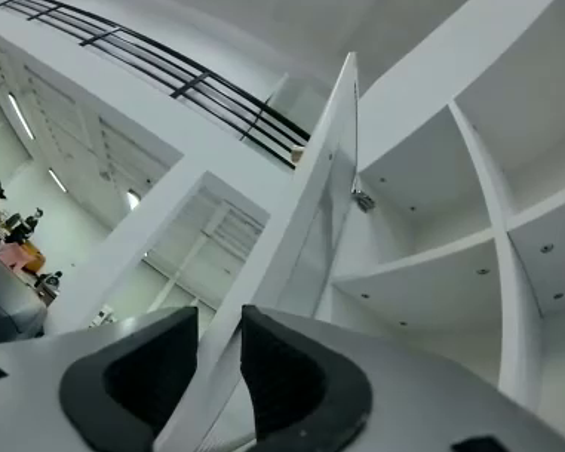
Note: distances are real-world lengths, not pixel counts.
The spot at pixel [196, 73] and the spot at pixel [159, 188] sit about 184 cm from each other.
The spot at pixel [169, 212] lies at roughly 132 cm from the camera.
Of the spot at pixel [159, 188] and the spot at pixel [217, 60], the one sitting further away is the spot at pixel [217, 60].
